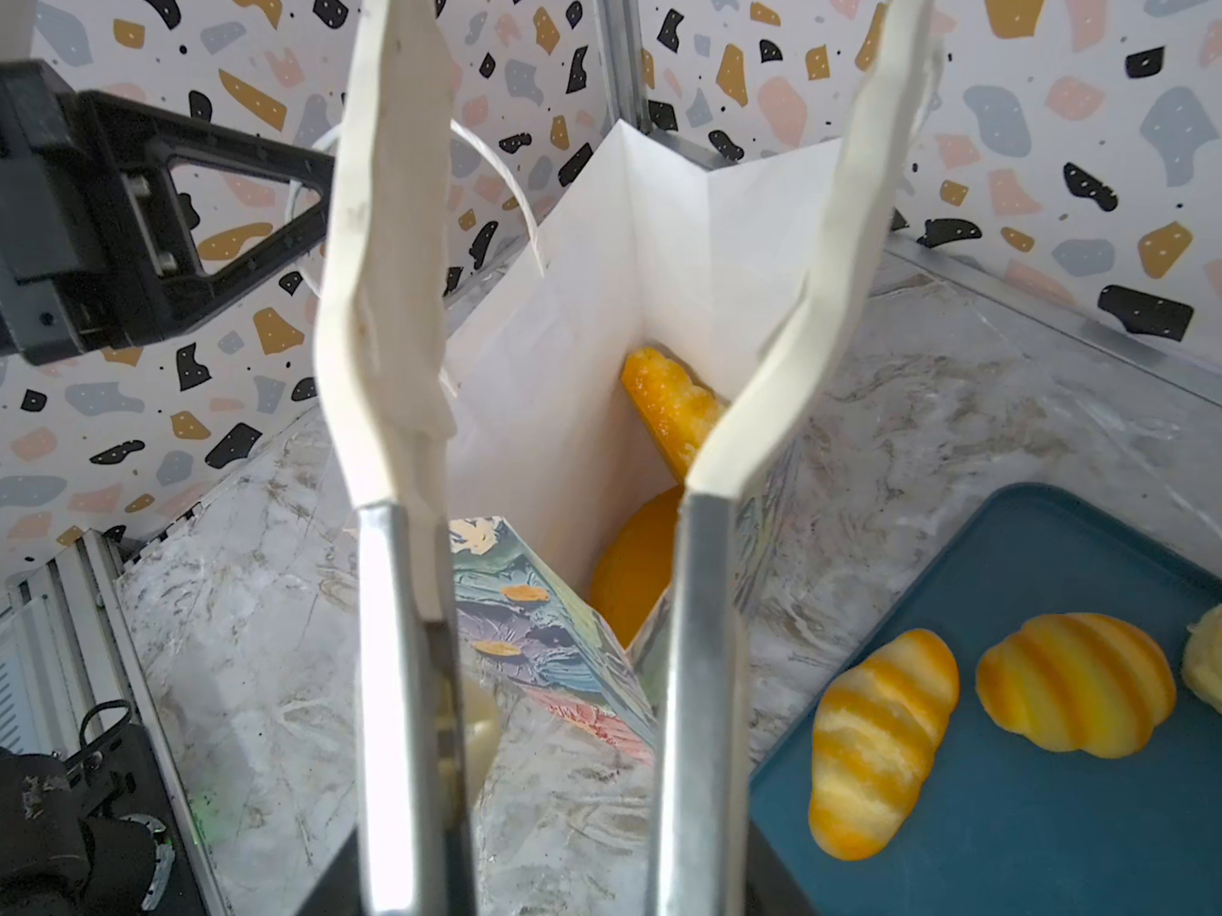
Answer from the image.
Looking at a see-through print of this image from behind, is the striped roll to the left or right of the striped bun? right
If you ran np.flipud on the photo, which side would the striped bun appear on, right or left? right
